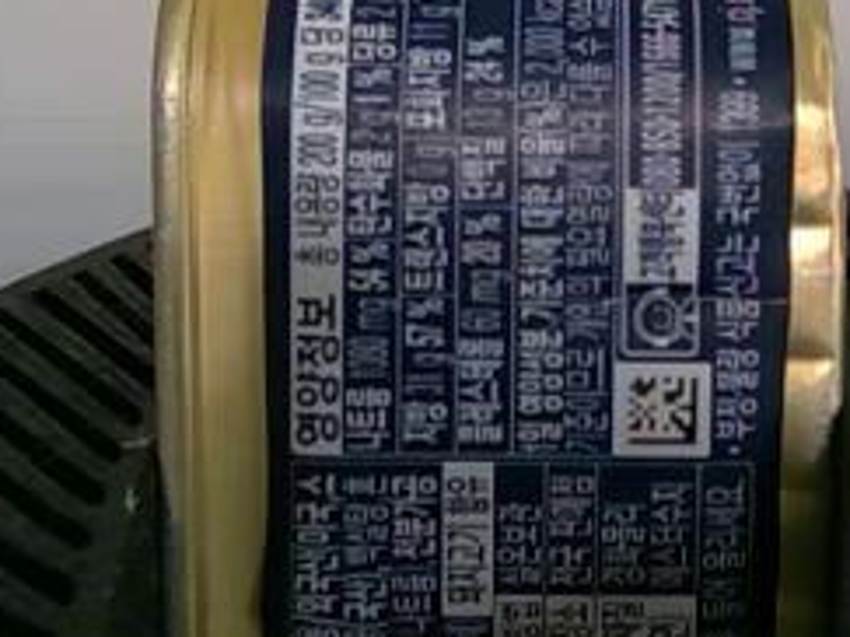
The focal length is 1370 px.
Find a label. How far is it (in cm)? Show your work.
Position in the image: (522, 141)
Endpoints: (271, 500), (774, 500)
Size in pixels = 774 − 271 = 503 px
Real size ≈ 3.5 cm
Distance from the camera = focal length × real size ÷ size in pixels = 1370 × 3.5 ÷ 503 = 9.5 cm
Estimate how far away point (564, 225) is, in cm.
9.5
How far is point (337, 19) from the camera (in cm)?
9.5
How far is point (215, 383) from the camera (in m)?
0.094
